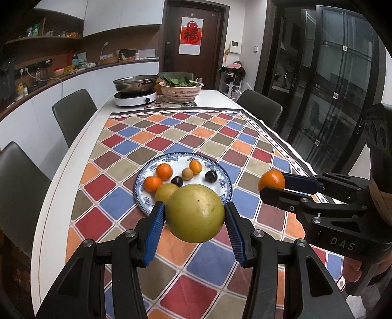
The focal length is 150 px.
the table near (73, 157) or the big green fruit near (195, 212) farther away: The table.
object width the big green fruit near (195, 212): 1.7 inches.
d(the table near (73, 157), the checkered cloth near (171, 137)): 13.8 inches.
